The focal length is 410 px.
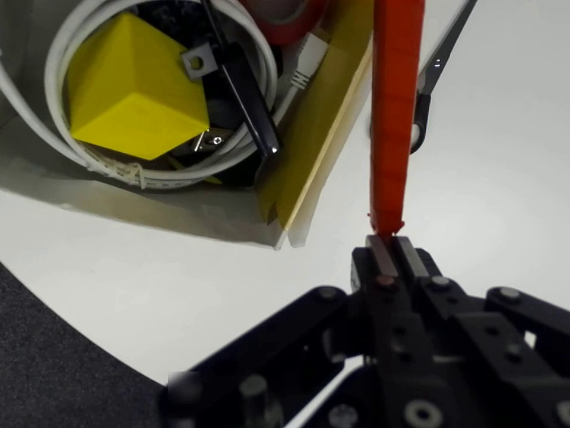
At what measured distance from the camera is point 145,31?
0.206 metres

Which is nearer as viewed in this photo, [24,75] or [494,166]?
[24,75]

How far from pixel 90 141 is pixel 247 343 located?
162 mm

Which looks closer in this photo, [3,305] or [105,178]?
[105,178]

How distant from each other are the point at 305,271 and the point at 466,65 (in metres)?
0.232

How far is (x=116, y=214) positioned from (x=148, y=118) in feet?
0.190

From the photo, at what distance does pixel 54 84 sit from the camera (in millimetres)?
196

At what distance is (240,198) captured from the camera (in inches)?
11.88

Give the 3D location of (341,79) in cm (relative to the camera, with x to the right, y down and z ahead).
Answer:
(3.2, -7.6, 22.7)

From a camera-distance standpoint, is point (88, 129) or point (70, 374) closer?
point (88, 129)

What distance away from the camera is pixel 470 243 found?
41.9 cm

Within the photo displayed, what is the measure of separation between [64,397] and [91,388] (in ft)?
0.298

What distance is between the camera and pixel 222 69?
0.706 ft

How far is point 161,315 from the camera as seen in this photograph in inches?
15.21

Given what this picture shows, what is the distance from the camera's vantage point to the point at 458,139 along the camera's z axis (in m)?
0.358

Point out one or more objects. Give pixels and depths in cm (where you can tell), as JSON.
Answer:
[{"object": "red stick", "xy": [396, 106], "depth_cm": 13.7}, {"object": "dark scissors", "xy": [422, 107]}]

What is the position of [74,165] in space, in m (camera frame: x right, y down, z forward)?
(-0.124, -0.029, 0.248)

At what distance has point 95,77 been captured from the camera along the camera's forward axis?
201 mm
